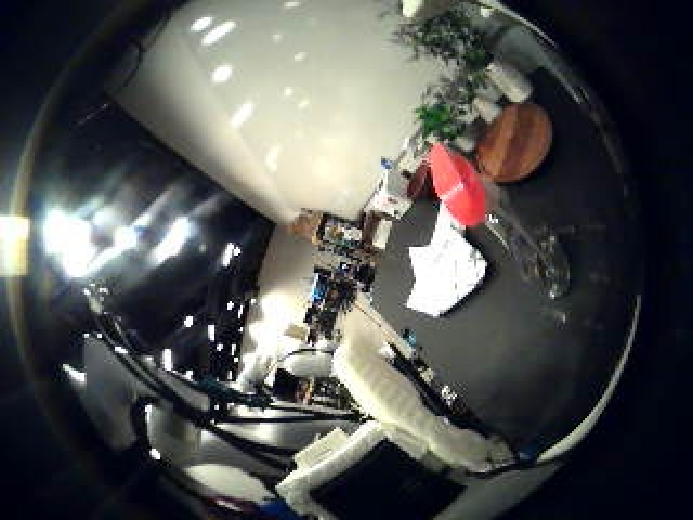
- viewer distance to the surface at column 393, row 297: 722 millimeters
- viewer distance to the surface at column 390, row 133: 798 millimeters
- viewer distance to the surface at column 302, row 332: 5284 millimeters
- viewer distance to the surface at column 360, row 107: 680 millimeters
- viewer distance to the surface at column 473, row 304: 309 millimeters
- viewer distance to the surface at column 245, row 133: 1079 millimeters
